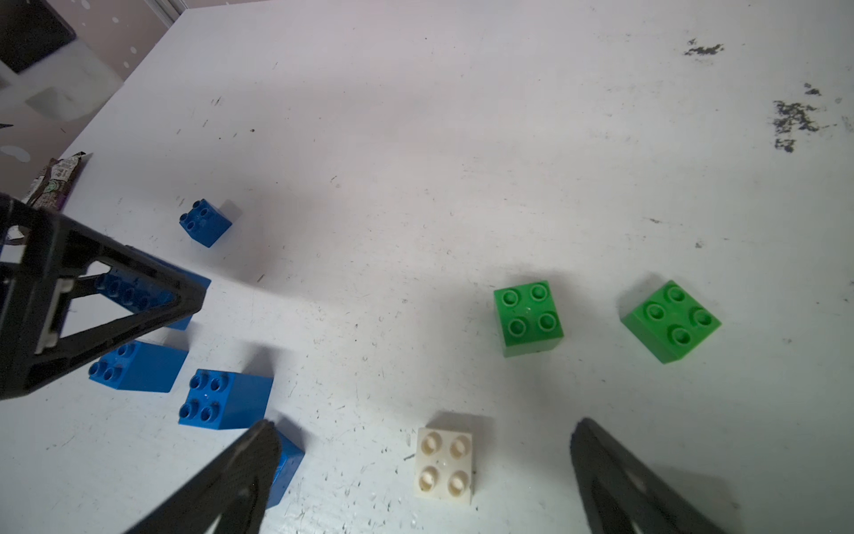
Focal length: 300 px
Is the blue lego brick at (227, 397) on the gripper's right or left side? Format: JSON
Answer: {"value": "left"}
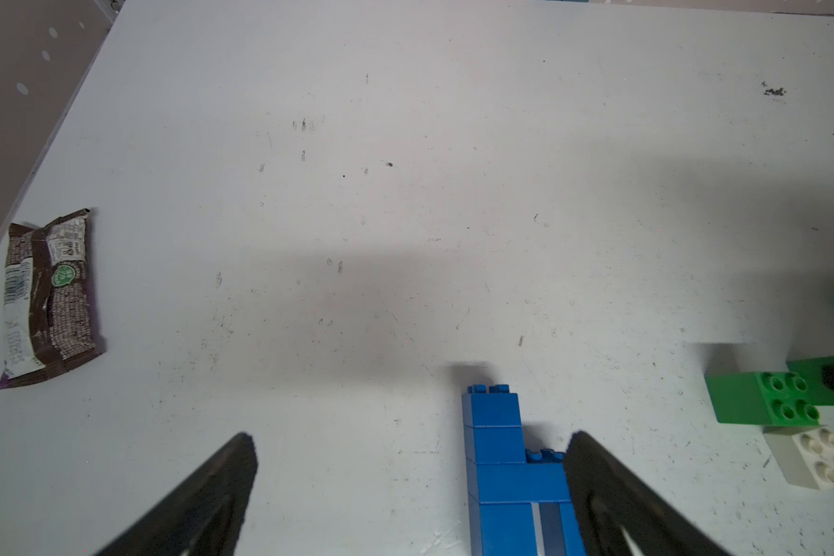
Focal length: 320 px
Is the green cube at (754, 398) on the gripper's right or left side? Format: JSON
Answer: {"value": "right"}
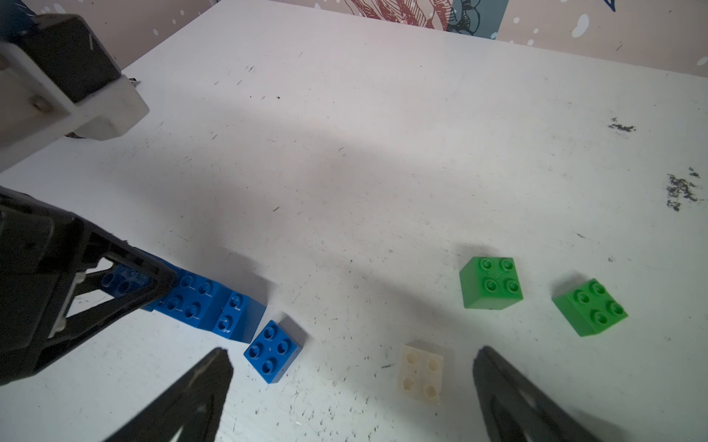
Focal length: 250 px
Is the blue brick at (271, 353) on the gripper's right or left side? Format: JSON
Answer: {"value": "left"}
